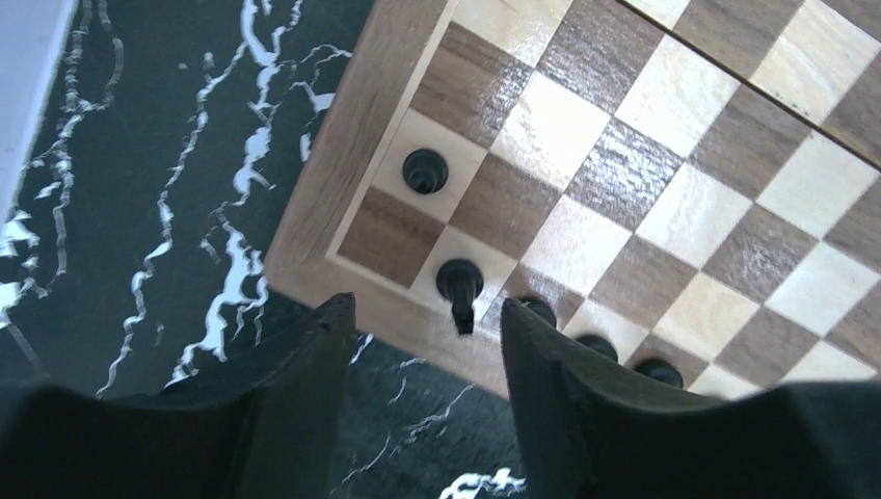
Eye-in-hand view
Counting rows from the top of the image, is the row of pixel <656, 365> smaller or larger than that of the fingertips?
larger
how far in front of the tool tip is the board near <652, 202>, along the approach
1.3 inches
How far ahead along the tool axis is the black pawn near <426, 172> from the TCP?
1.2 inches
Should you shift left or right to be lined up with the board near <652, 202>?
right
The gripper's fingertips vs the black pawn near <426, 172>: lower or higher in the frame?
lower
